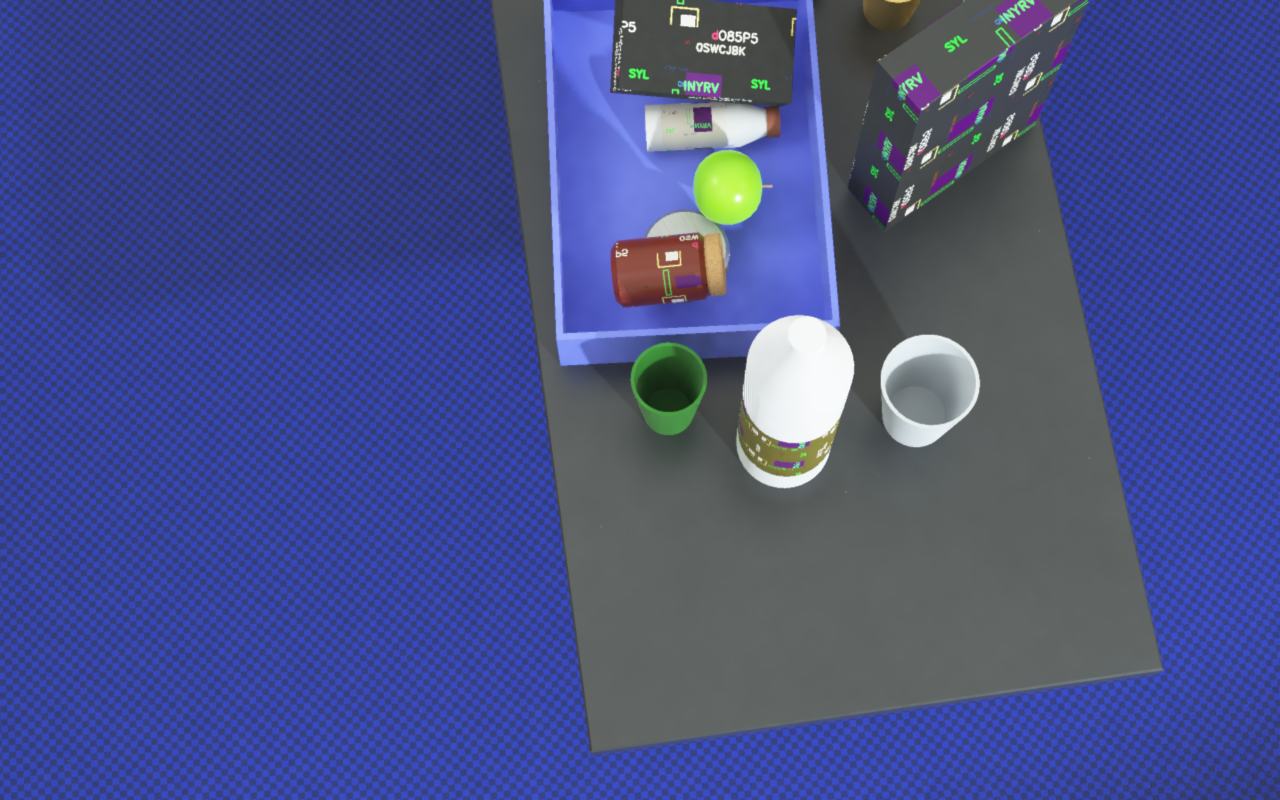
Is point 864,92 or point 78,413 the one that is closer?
point 864,92

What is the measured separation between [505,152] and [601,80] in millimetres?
653

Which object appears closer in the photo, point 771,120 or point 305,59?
point 771,120

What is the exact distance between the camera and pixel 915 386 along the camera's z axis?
1796mm

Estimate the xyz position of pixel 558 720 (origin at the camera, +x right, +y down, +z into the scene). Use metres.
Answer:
(-0.099, 0.390, 2.310)

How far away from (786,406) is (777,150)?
0.411 metres

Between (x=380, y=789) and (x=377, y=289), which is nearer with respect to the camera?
(x=380, y=789)

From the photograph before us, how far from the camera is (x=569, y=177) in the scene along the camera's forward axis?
186.4 cm

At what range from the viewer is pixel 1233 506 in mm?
2379

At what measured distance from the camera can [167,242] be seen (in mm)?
2499

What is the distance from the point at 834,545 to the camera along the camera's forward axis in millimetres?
1756

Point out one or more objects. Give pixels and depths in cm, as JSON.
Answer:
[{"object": "cup", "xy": [926, 389], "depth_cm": 179.5}]

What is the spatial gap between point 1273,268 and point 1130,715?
62.3cm

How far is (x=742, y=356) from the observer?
1.810 m

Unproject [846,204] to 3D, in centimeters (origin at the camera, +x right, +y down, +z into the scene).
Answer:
(20.2, -19.1, 185.5)

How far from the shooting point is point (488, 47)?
101.48 inches

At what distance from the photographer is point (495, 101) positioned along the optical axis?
255.4cm

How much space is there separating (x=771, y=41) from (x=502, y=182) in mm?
779
